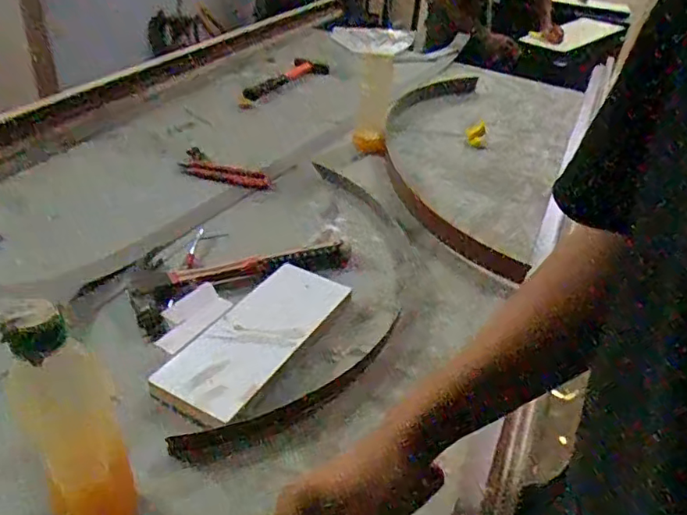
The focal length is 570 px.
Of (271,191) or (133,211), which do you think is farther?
(133,211)

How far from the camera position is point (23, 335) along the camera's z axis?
0.32m

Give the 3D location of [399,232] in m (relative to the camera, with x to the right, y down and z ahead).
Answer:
(0.078, -0.035, 0.800)

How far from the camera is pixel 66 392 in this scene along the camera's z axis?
51.5 cm

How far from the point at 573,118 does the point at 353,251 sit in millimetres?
778

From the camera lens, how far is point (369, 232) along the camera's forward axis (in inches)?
31.10

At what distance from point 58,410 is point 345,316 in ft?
0.96

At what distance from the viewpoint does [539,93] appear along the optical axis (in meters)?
1.34

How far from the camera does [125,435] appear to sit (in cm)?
48.8

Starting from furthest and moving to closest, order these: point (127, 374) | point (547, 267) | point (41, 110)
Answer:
point (41, 110) → point (127, 374) → point (547, 267)

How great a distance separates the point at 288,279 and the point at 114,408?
0.24 metres

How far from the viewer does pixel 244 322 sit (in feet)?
1.97

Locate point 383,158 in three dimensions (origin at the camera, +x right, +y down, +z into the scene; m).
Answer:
(0.070, -0.171, 0.991)

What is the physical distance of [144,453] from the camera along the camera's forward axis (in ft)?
1.56

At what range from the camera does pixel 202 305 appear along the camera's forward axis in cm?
62.6

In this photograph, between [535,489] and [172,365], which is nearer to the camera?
[535,489]

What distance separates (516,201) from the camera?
943 millimetres

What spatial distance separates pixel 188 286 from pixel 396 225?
12.38 inches

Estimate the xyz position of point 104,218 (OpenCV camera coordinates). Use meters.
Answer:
(-0.401, -0.065, 0.959)

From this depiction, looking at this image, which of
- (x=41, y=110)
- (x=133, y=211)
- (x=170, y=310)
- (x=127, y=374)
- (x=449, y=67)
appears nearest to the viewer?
(x=127, y=374)

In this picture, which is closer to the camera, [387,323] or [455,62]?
[387,323]

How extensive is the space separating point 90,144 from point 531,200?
715 mm

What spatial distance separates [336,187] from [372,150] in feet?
0.51
